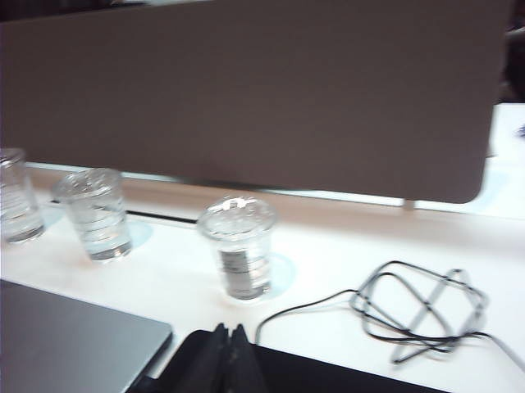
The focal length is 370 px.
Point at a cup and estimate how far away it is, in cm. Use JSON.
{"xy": [90, 194], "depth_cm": 50.7}
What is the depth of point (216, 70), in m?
0.622
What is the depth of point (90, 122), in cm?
79.6
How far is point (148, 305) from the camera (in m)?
0.472
